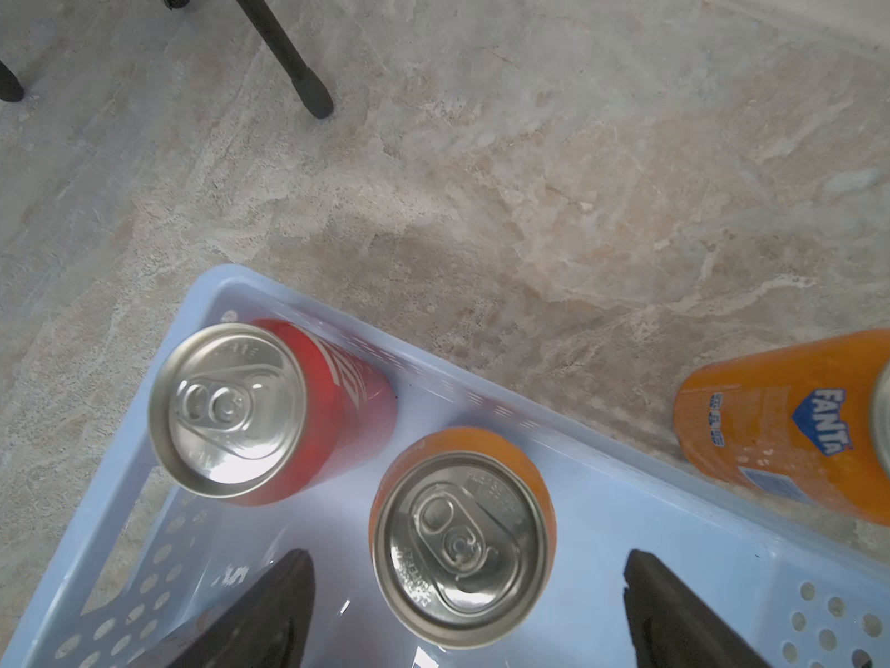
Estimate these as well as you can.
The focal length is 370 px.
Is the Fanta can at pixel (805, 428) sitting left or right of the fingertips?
Right.
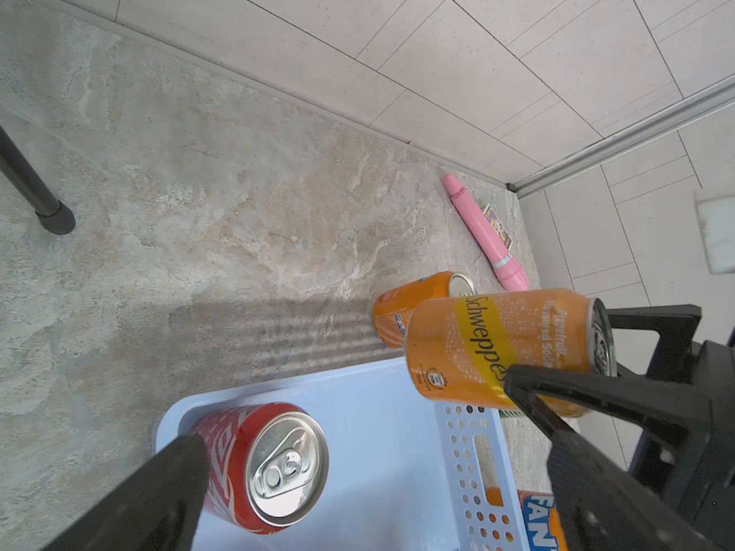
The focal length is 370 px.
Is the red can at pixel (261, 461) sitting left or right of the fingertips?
Left.
